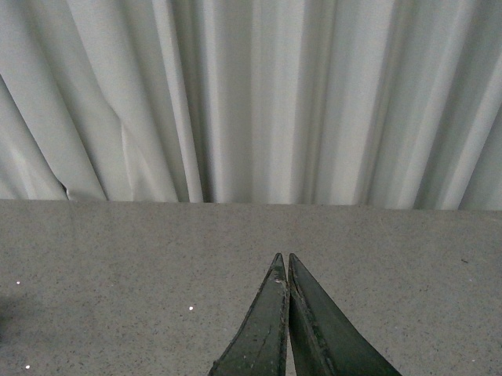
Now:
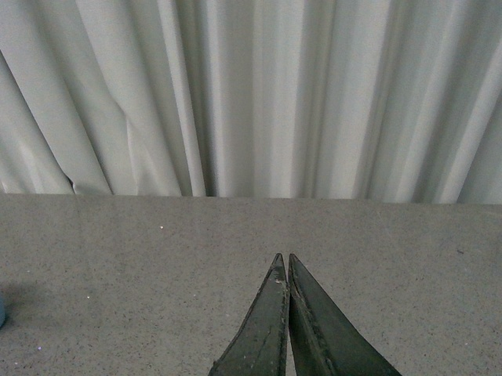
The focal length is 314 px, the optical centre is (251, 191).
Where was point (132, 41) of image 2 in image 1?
[126, 43]
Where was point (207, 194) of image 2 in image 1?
[204, 200]
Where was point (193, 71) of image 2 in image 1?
[190, 74]
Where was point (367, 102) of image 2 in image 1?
[369, 106]
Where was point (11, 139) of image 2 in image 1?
[2, 144]
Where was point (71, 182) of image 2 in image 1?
[65, 188]
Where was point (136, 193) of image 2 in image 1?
[131, 199]
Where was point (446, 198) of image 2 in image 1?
[449, 204]
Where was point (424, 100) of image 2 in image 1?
[427, 105]
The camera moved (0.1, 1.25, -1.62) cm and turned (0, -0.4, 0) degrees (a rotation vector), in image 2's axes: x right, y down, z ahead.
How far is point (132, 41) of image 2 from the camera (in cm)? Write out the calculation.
In image 1: (126, 43)
Lens distortion: small
Corrected for the turn = (126, 43) rotated by (0, 0.4, 0) degrees = (129, 43)
Shift in x = 129 - 132 = -3 px, too small to triangulate
Estimated depth: about 51.3 cm
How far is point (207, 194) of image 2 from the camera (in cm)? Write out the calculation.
In image 1: (204, 200)
Lens distortion: small
Corrected for the turn = (204, 200) rotated by (0, 0.4, 0) degrees = (206, 200)
Shift in y = 200 - 194 = 6 px, too small to triangulate
Estimated depth: about 72.5 cm
